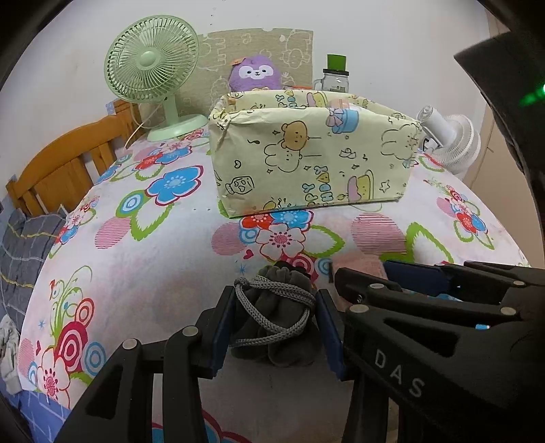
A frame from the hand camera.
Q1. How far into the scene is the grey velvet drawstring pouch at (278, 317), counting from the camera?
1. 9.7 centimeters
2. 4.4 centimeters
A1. 1

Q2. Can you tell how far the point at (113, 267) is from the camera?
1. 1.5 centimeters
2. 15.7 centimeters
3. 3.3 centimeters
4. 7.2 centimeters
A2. 2

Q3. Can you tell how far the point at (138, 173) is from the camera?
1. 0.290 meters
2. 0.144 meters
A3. 1

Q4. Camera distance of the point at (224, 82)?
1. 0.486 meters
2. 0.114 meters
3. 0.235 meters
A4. 1

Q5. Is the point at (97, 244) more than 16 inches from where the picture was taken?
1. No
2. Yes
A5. 1

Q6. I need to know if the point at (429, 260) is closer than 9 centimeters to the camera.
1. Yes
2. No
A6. 2

